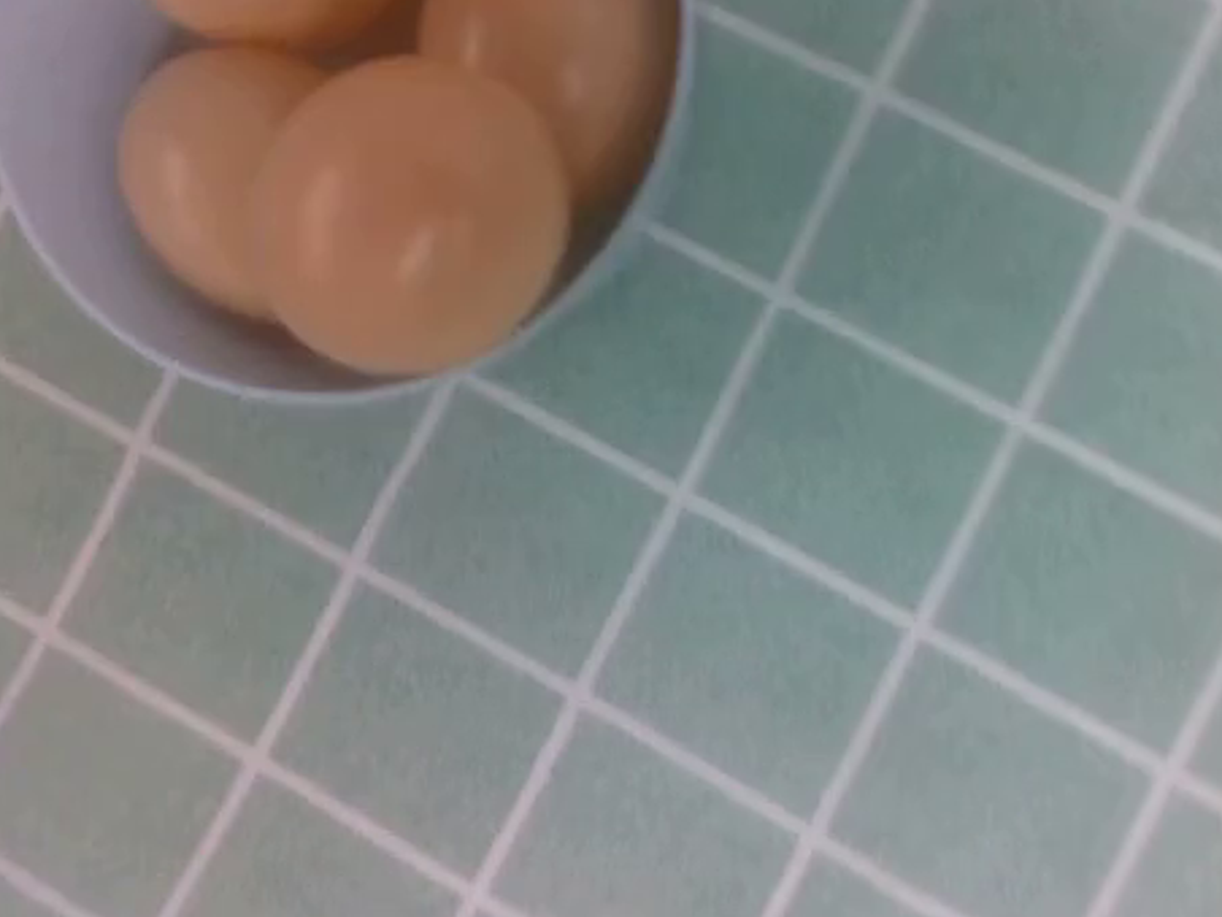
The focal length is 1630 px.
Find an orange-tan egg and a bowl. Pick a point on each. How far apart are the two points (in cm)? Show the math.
Orange-tan egg: pixel (204, 120), depth ≈ 26.8 cm
Bowl: pixel (77, 39), depth ≈ 28.6 cm
Gap in the image plane ≈ 3.3 cm
Depth gap = 28.6 - 26.8 = 1.8 cm
Straight-line distance = sqrt(gap in the image plane^2 + depth gap^2) = sqrt(3.3^2 + 1.8^2) = 3.8 cm
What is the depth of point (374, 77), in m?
0.24
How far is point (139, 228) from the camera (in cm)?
28.1
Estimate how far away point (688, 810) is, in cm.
28.9
